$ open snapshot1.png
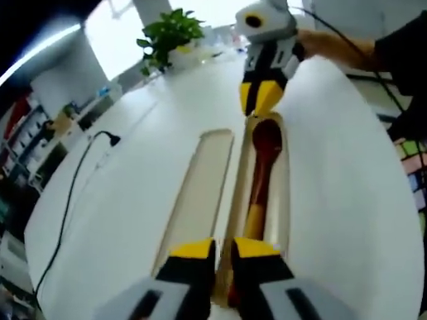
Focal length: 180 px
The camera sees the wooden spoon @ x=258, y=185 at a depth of 0.171 m.
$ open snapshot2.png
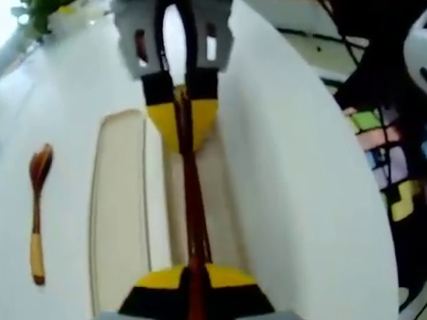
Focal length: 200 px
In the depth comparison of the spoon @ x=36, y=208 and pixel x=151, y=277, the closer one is pixel x=151, y=277.
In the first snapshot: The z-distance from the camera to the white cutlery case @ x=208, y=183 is 0.212 m.
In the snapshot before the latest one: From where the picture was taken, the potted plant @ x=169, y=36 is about 0.718 m away.
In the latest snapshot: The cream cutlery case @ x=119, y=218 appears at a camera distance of 0.154 m.
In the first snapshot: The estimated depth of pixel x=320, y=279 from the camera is 0.094 m.
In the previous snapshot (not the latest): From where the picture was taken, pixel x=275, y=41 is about 0.195 m away.
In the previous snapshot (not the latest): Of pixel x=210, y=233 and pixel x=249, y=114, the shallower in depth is pixel x=210, y=233.
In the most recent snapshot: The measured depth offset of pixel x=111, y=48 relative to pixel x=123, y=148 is 0.152 m.
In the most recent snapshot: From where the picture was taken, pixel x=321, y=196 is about 0.160 m away.
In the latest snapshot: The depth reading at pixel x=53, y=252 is 0.133 m.
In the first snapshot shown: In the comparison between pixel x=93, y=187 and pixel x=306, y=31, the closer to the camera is pixel x=306, y=31.
